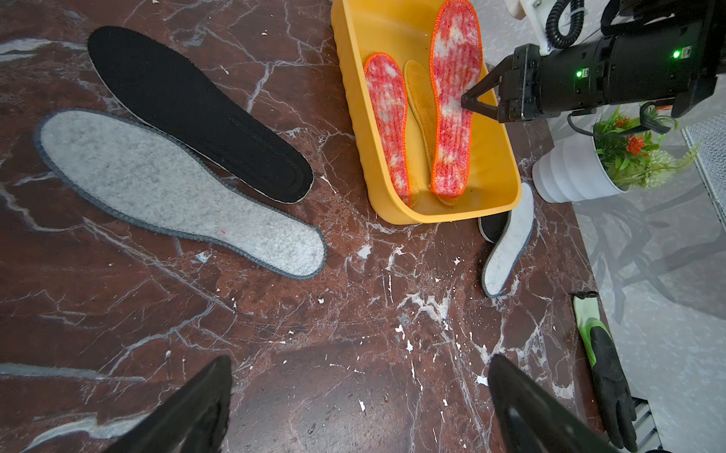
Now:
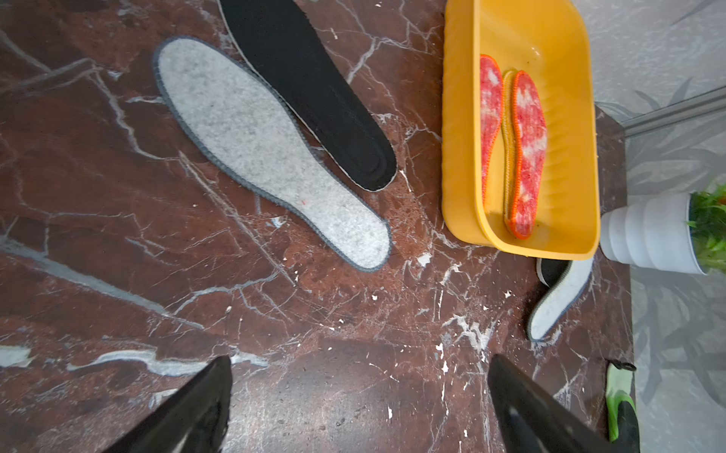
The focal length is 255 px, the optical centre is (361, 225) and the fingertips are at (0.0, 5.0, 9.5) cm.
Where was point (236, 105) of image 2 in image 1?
[133, 160]
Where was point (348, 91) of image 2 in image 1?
[248, 119]
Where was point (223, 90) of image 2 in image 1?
[117, 149]
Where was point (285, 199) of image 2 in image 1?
[204, 233]
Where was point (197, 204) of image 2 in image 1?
[112, 263]
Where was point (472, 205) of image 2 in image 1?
[387, 192]
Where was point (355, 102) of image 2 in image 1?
[258, 126]
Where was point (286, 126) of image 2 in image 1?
[190, 165]
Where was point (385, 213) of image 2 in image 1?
[314, 220]
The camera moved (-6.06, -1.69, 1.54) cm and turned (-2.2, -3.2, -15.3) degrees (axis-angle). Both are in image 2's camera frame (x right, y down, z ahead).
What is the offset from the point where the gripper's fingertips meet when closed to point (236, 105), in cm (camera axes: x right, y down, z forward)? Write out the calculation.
In image 1: (133, 160)
Lens distortion: small
With the camera's turn undone = (133, 160) rotated by (2.2, 3.2, 15.3) degrees = (179, 98)
Disparity in x = 179 − 236 = -57 px
Pixels from centre = 179 − 361 = -182 px
Depth = (focal length × move right − pixels from centre × move ahead) / disparity = (255 × (-6.06) − (-182) × 1.54) / (-57) = (-1545.3 − (-280.28)) / (-57) = -1265.02 / (-57) = 22.2 cm
Right of the camera ≈ -11.0 cm
Down from the camera ≈ -9.8 cm
Offset = (right, down, depth) − fingertips = (-11.0, -9.8, 22.2) − (0.0, 5.0, 9.5) = (-11.0, -14.8, 12.7) cm
Between the fingers? no
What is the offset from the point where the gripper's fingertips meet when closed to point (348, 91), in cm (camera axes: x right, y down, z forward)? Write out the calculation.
In image 1: (248, 119)
Lens distortion: small
With the camera's turn undone = (248, 119) rotated by (2.2, 3.2, 15.3) degrees = (295, 85)
Disparity in x = 295 − 348 = -53 px
Pixels from centre = 295 − 361 = -66 px
Depth = (focal length × move right − pixels from centre × move ahead) / disparity = (255 × (-6.06) − (-66) × 1.54) / (-53) = (-1545.3 − (-101.64)) / (-53) = -1443.66 / (-53) = 27.2 cm
Right of the camera ≈ -1.4 cm
Down from the camera ≈ -13.3 cm
Offset = (right, down, depth) − fingertips = (-1.4, -13.3, 27.2) − (0.0, 5.0, 9.5) = (-1.4, -18.3, 17.7) cm
Between the fingers? no
